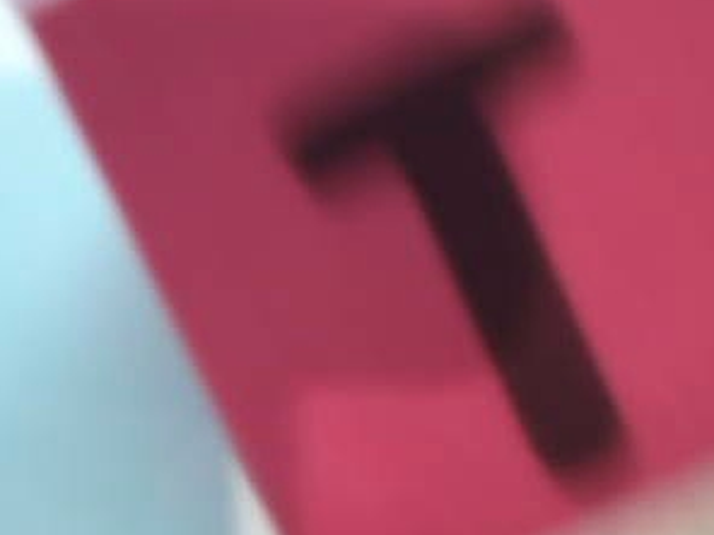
how far away is the red block located at [517, 218] from the camera in this shot
In meters, please. A rough figure will do. Tell me briefly.
Roughly 0.07 m from the viewpoint.
how far away is the spot at [268, 437] from the camera in this shot
In meters, please. A rough figure will do. Tell me briefly.
Roughly 0.07 m from the viewpoint.
how far away is the spot at [314, 71] from the camera in this shot
In meters, please. A rough figure will do. Tell me briefly.
Roughly 0.07 m from the viewpoint.
how far away is the spot at [377, 102] from the camera in this shot
In meters, please. A rough figure will do. Tell me briefly.
Roughly 0.07 m from the viewpoint.
how far away is the spot at [442, 480] from the camera in this shot
In meters, please. A rough figure will do. Tell me briefly.
Roughly 0.07 m from the viewpoint.
how far away is the spot at [162, 56] from the camera in this shot
In meters, please. A rough figure will do. Tell me briefly.
Roughly 0.08 m from the viewpoint.
Estimate depth: the spot at [59, 290]. In meters, please. A rough figure will do. Tell me briefly.
It's roughly 0.13 m from the lens.
Checking: how far is the spot at [360, 206] from my camera right now? In meters, please. A rough figure will do. Tell me briefly.
Approximately 0.07 m.
